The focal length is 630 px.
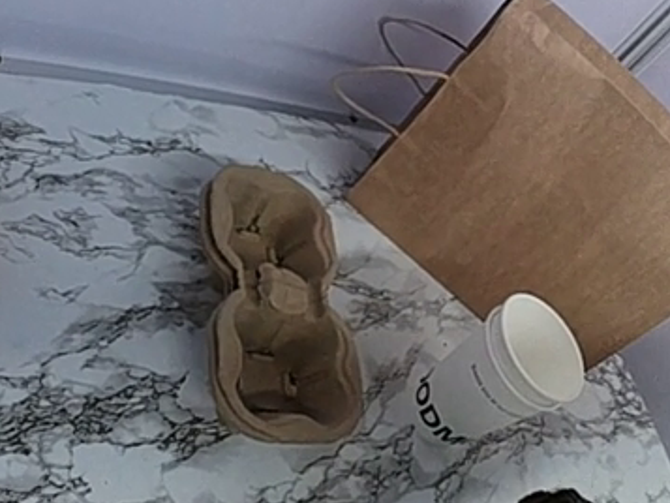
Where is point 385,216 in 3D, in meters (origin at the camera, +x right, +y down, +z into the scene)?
(0.049, -0.033, 0.611)

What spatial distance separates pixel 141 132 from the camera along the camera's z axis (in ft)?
1.706

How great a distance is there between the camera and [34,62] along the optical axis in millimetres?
509

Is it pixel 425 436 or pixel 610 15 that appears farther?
pixel 610 15

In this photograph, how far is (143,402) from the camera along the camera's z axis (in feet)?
1.266

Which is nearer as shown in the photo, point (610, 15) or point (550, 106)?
point (550, 106)

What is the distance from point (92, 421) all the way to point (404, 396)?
25.9cm

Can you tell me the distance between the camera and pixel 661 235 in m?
0.512

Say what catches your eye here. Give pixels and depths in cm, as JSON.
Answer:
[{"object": "paper bag", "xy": [550, 164], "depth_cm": 52.2}]

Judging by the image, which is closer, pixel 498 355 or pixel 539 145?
pixel 498 355

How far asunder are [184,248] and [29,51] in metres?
0.239

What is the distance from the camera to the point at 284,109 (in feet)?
2.159

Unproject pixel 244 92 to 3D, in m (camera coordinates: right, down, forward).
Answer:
(-0.092, -0.163, 0.634)

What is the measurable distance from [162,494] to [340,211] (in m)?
0.332

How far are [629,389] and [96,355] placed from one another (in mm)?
644

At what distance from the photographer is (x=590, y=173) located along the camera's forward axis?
1.681 feet

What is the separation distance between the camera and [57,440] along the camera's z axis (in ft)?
1.111

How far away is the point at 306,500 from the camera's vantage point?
1.349ft
